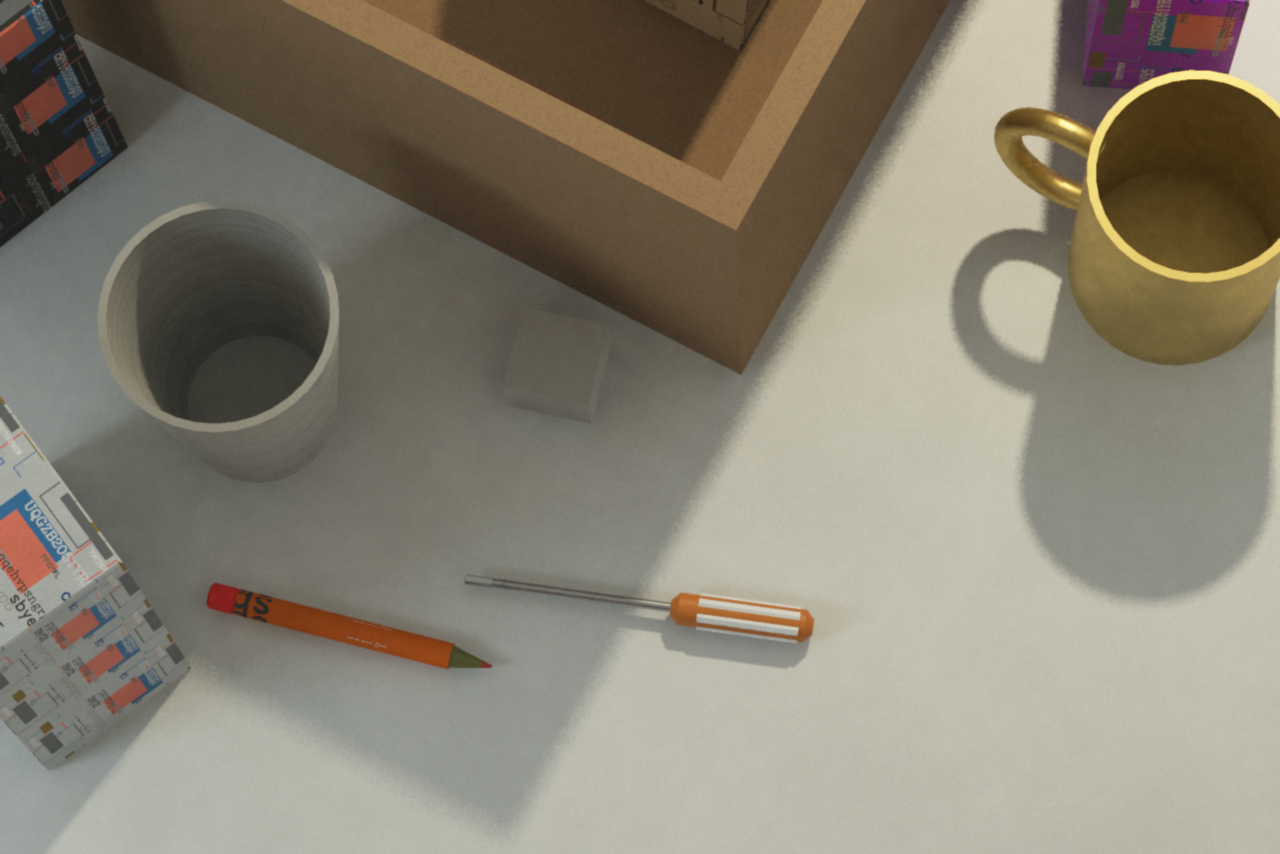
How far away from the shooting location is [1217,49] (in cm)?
150.2

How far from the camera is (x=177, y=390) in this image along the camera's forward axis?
1512 millimetres

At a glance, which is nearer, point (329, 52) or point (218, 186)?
point (329, 52)

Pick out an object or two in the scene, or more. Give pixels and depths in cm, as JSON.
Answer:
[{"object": "screwdriver", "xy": [691, 610], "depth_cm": 149.1}]

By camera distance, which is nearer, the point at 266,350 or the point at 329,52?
the point at 329,52

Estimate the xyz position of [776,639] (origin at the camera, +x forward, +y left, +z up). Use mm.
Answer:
(1492, -49, -76)

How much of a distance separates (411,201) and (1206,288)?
0.990 ft

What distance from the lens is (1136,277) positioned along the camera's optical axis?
1.440 meters

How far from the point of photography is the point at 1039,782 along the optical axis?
148.2 cm

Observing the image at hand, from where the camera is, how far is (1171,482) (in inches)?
59.44

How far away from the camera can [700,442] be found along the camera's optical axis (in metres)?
1.520

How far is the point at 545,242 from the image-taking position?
1497 millimetres

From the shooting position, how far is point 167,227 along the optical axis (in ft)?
4.695

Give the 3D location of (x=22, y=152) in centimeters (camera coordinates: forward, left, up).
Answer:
(149.1, 22.1, 9.8)

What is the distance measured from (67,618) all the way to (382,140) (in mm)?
228

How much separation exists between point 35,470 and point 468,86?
0.190 metres

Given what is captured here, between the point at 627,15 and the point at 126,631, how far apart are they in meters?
0.317
